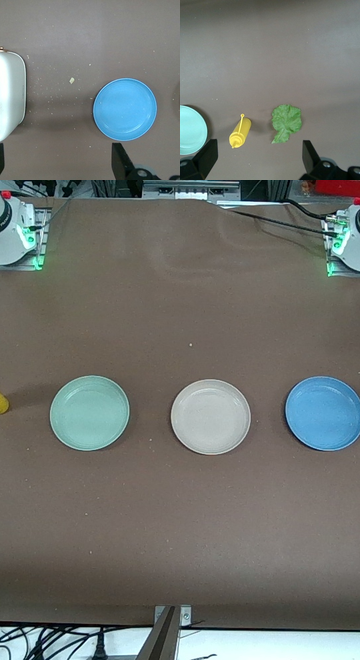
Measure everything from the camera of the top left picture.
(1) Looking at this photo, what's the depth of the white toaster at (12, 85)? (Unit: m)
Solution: ~0.438 m
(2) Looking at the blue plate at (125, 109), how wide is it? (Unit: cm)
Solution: ~19.9 cm
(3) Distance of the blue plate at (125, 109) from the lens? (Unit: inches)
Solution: ~22.9 in
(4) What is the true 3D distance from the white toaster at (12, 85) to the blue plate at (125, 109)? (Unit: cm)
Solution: ~35.5 cm
